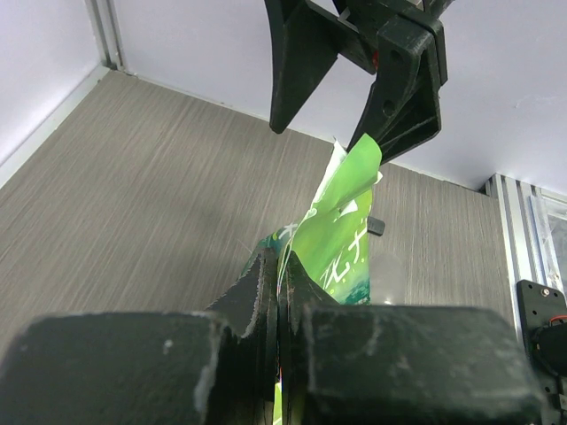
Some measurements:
For this image, determine the depth of pixel column 220, row 17. A rough figure will do. Write numbers in words. Five hundred twenty millimetres
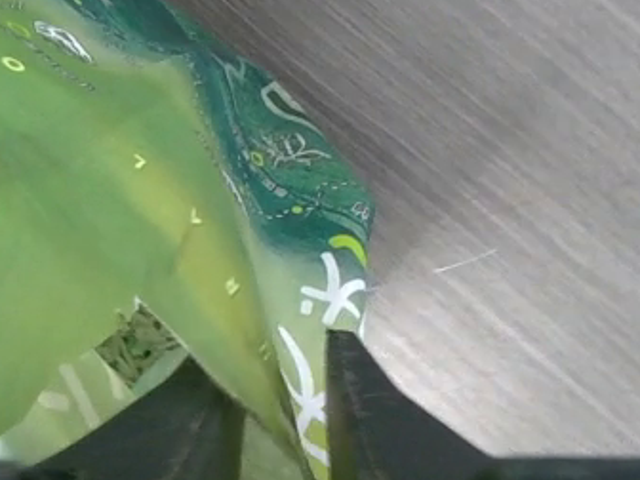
For this image, determine the depth of pixel column 576, row 153. A rough figure will do. Write numbers in words. Three hundred thirteen millimetres
